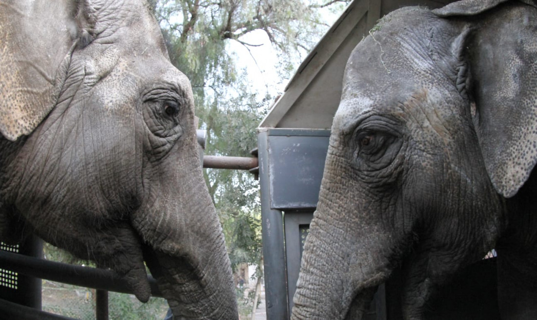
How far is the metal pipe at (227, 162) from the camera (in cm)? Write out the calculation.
Opposite edges: (203, 161), (258, 164)
True size ≈ 34.1 cm
Apparent size = sqrt((258 - 203)^2 + (164 - 161)^2) = 55 px
Focal length ≈ 620 px
Depth = focal length * true size / apparent size = 620 * 34.1 / 55 = 384.4 cm
